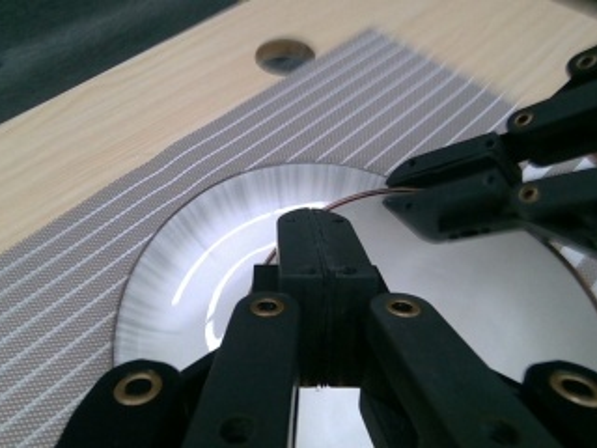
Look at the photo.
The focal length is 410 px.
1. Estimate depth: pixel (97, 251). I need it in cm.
About 22.9 centimetres.
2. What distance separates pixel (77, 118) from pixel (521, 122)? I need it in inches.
About 11.1 inches.
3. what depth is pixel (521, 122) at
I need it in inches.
About 5.3 inches.
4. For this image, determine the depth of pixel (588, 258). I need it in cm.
About 24.1 centimetres.
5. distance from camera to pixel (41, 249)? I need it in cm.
About 22.7 centimetres.
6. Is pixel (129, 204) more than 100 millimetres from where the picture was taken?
Yes.
